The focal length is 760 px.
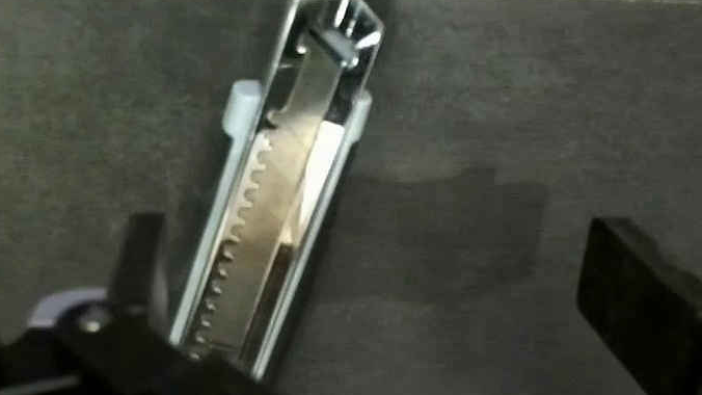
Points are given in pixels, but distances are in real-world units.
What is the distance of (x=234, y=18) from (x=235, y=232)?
0.05m

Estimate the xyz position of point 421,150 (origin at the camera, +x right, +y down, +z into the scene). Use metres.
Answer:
(0.017, -0.012, 0.196)

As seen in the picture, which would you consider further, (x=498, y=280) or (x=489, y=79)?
(x=498, y=280)

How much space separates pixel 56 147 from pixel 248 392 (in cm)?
11.6

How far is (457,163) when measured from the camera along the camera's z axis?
199 millimetres

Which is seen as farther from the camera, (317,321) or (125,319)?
(317,321)

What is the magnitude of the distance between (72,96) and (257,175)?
0.05 m

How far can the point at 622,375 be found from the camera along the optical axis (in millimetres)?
234

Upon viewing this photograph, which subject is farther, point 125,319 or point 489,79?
point 489,79

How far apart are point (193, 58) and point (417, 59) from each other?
0.05 meters

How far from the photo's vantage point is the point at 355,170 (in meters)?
0.20

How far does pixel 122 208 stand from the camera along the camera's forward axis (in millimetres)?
192

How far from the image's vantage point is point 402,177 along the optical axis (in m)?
0.20

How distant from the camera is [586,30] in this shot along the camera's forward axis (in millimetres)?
189

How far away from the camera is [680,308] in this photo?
0.14m

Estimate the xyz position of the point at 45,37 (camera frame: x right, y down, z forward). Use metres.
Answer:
(-0.072, -0.038, 0.171)

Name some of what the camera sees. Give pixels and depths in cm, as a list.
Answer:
- cutter [258, 234]: 19.1 cm

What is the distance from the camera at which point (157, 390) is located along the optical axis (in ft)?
0.29
